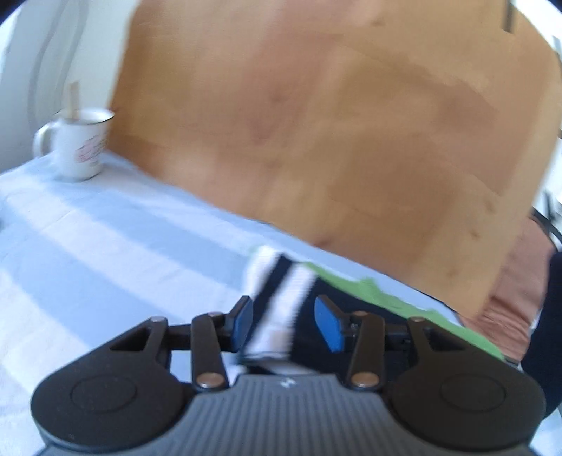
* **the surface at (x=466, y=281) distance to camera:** 39 cm.
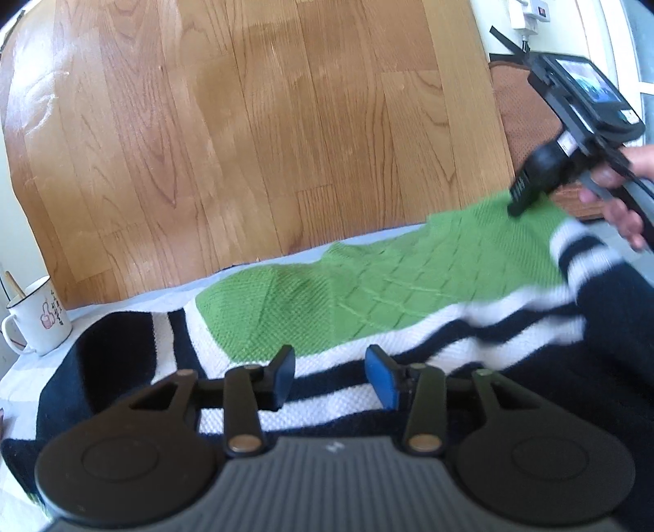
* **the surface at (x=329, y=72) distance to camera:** 32 cm.
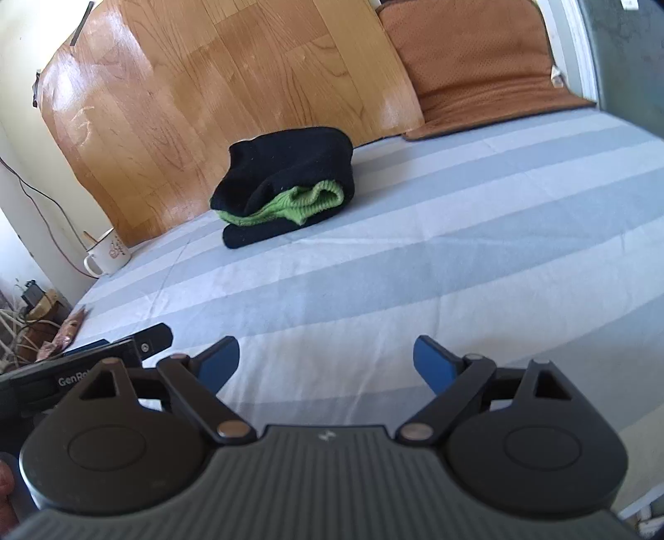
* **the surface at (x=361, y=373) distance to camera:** 18 cm.
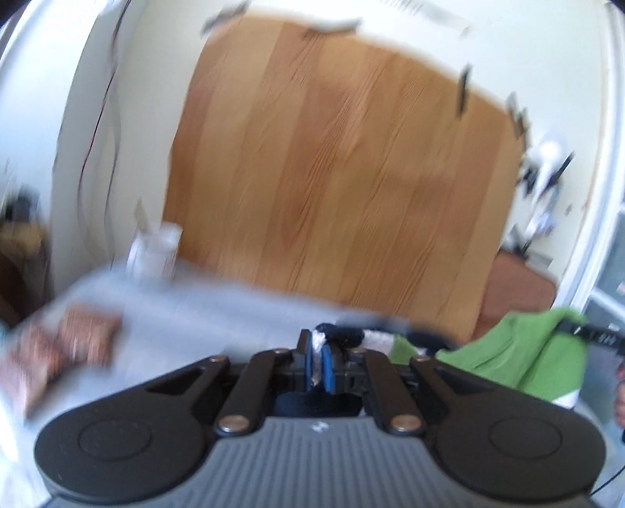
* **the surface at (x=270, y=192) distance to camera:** 55 cm.
